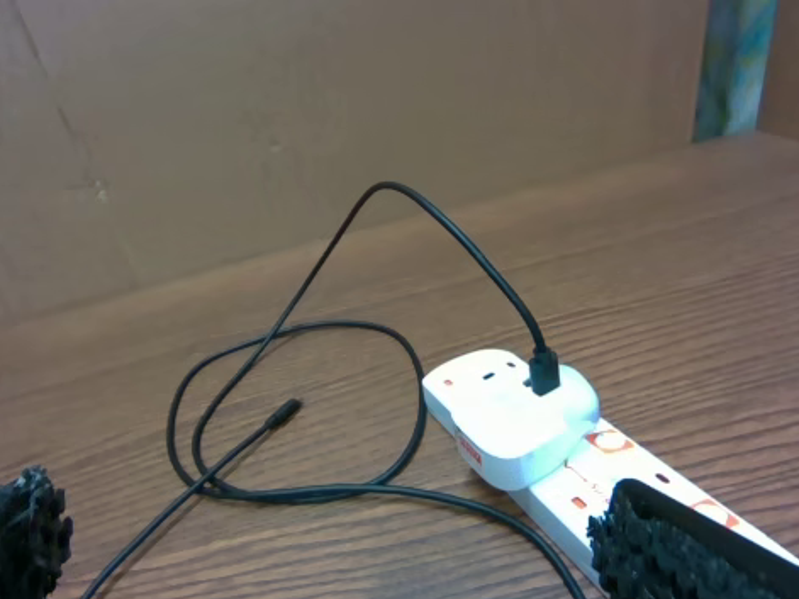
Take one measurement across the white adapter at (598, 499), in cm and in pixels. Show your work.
Physical size ≈ 6.4 cm
Edges: (559, 546), (642, 448)
Size in pixels = √((642 − 559)² + (546 − 448)²) = 128 px
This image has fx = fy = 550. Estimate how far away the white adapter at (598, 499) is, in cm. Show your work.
Distance from the camera = focal length × physical size / size in pixels = 550 × 6.4 / 128 = 27.5 cm
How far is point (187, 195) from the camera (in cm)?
59.5
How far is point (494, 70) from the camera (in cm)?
57.7
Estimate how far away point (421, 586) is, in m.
0.261
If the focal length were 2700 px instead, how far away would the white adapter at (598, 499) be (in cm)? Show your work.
Distance from the camera = focal length × physical size / size in pixels = 2700 × 6.4 / 128 = 135.0 cm
